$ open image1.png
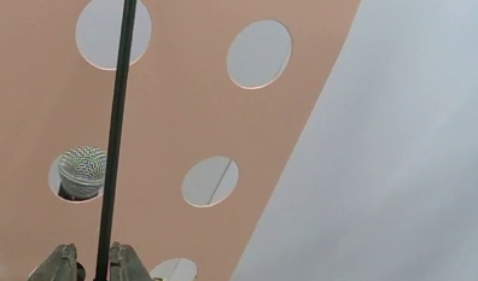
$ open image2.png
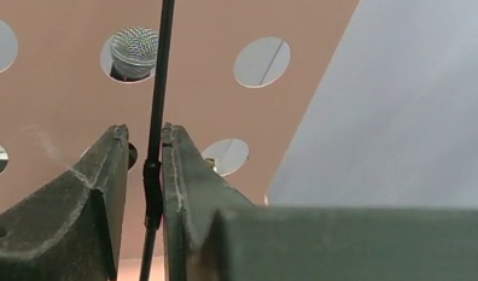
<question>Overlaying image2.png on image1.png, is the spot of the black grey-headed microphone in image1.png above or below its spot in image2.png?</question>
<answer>below</answer>
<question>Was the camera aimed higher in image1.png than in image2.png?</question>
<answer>yes</answer>
